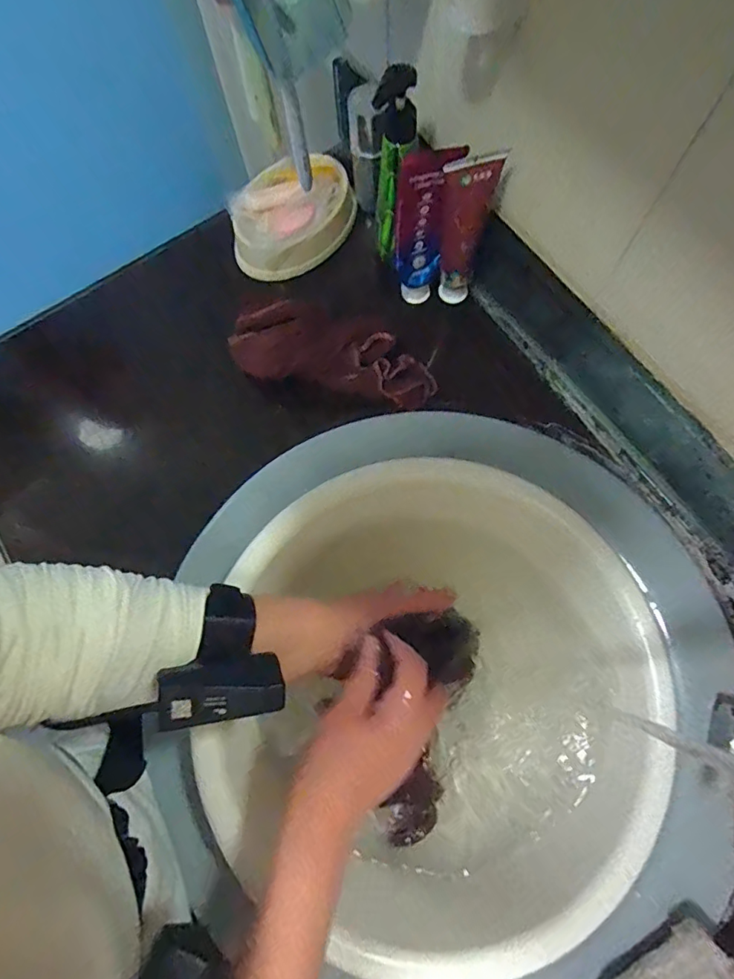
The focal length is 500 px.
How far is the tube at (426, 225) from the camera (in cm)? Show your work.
Edges: (444, 148), (408, 304)
Physical size ~ 14.6 cm
Apparent size = sqrt((444 - 408)**2 + (304 - 148)**2) = 160 px
Distance from the camera = focal length * physical size / apparent size = 500 * 14.6 / 160 = 45.6 cm
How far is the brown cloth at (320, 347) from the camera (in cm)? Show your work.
Edges: (228, 339), (436, 383)
Physical size ~ 20.3 cm
Apparent size = sqrt((436 - 228)**2 + (383 - 339)**2) = 213 px
Distance from the camera = focal length * physical size / apparent size = 500 * 20.3 / 213 = 47.7 cm
